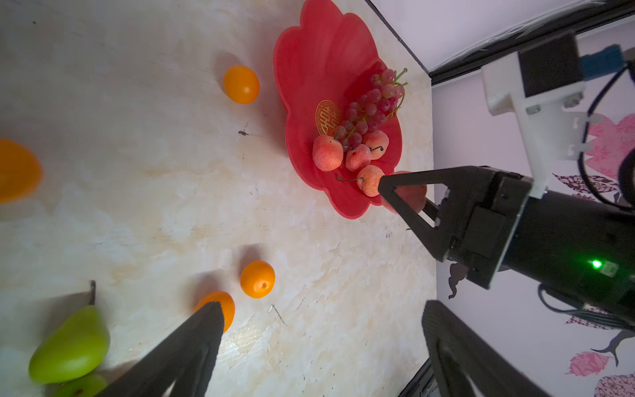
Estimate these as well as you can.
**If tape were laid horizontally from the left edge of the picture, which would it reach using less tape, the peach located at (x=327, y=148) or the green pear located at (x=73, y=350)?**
The green pear.

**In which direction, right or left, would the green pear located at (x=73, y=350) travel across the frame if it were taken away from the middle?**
Left.

